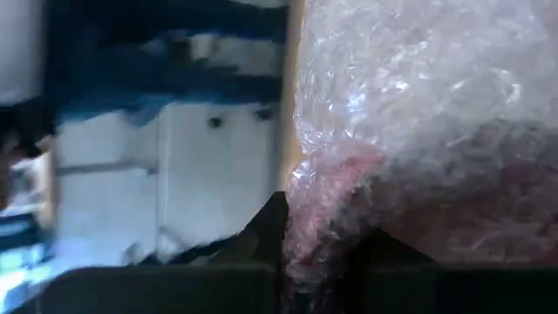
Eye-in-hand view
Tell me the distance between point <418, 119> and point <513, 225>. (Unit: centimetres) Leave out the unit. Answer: 5.5
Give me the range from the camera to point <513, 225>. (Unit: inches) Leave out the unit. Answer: 3.8
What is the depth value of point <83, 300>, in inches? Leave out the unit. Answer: 1.4
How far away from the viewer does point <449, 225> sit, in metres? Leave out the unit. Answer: 0.095
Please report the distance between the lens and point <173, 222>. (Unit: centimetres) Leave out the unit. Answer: 183.2
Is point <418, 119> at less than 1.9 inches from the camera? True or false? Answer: False.
